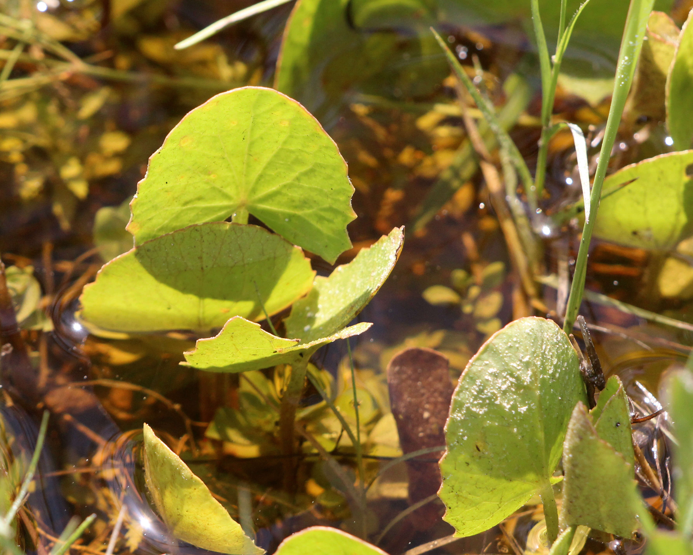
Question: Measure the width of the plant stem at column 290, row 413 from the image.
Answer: 0.1 inches

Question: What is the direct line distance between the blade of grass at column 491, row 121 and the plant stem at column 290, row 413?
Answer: 2.7 inches

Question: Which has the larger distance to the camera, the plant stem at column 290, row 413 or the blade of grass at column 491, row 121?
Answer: the blade of grass

